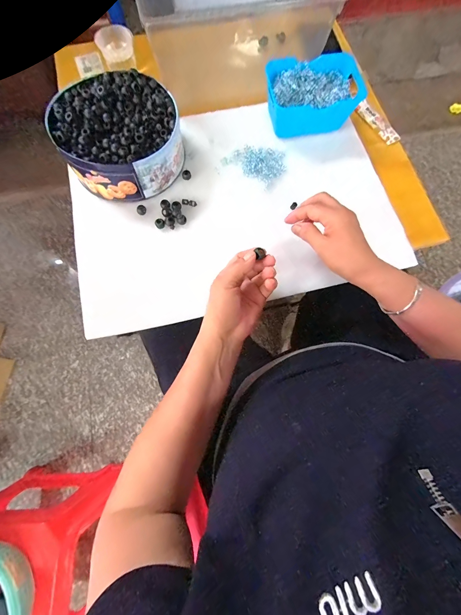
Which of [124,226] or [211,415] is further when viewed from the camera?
[124,226]

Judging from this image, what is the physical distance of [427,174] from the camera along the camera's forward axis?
1.08m

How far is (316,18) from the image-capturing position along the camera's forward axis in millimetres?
532

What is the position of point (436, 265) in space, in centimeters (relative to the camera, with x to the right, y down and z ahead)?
(74.4, -15.4, 96.6)

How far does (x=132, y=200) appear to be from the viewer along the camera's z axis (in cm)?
44.0

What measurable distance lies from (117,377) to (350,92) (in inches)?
36.13

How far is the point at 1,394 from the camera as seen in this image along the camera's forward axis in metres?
0.89

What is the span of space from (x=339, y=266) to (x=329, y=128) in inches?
11.59

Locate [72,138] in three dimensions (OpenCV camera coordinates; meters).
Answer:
(-0.238, -0.254, 0.401)

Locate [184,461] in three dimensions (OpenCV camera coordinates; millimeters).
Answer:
(-49, 167, 289)

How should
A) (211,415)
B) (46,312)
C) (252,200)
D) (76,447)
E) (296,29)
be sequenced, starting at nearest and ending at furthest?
(211,415), (252,200), (296,29), (76,447), (46,312)

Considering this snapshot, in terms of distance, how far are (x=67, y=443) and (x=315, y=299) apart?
87.5cm

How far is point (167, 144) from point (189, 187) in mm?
70

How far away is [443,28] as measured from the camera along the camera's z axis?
4.291 feet

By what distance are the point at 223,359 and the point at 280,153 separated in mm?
373

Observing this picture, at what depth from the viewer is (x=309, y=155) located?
469mm

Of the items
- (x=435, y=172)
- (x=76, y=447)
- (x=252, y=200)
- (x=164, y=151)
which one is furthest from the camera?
(x=435, y=172)

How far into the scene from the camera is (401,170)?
47.2cm

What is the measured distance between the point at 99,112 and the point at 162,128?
10.1 cm

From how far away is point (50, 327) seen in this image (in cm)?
93.2

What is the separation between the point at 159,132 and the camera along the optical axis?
0.42m

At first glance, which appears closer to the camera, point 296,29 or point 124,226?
point 124,226

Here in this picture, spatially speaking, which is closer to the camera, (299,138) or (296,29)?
(299,138)
